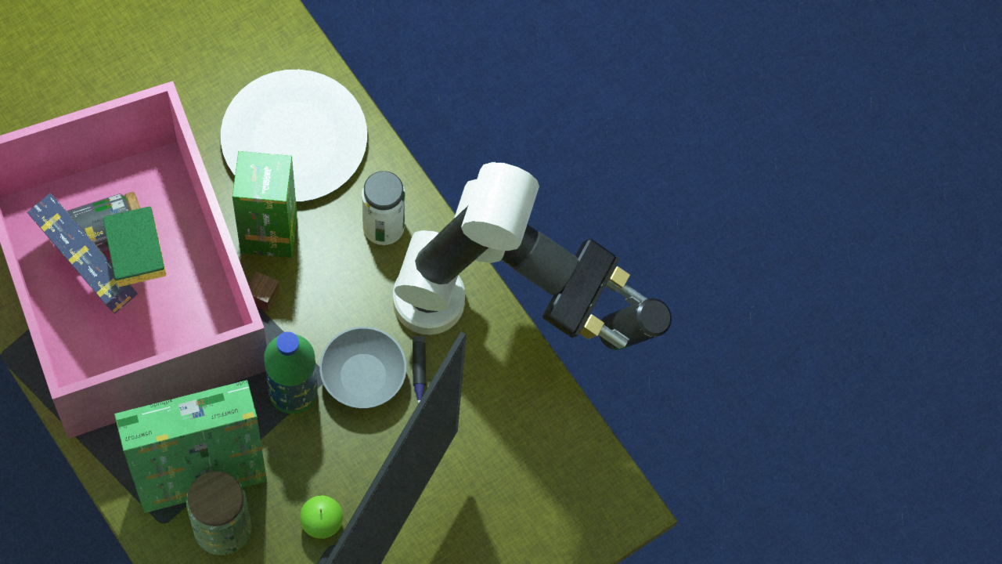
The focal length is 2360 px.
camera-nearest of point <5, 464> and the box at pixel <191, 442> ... The box at pixel <191, 442>
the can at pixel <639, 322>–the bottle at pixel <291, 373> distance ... 0.5 m
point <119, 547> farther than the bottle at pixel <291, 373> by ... 0.7 m
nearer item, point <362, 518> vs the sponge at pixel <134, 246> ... Point <362, 518>
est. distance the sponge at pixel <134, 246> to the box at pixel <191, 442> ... 0.3 m
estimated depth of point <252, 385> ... 3.4 m
